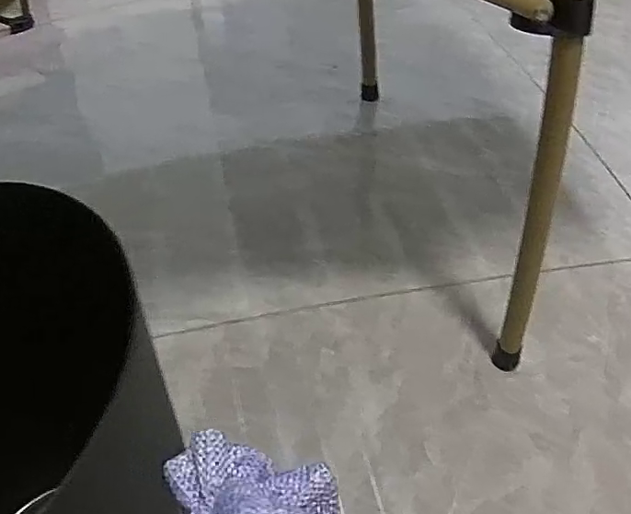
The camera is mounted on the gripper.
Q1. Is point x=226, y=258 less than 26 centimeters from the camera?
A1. No

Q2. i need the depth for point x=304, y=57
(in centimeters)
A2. Relative to the camera, point x=304, y=57 sits at a depth of 93.3 centimeters.

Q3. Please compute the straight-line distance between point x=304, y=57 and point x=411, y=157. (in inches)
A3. The 3D distance between point x=304, y=57 and point x=411, y=157 comes to 10.6 inches.

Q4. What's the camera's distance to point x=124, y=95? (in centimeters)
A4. In this image, the depth of point x=124, y=95 is roughly 89.3 centimeters.

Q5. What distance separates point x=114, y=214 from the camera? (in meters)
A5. The distance from the camera to point x=114, y=214 is 0.707 meters.

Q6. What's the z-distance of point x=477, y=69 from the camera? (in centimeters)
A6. The camera sees point x=477, y=69 at a depth of 90.9 centimeters.

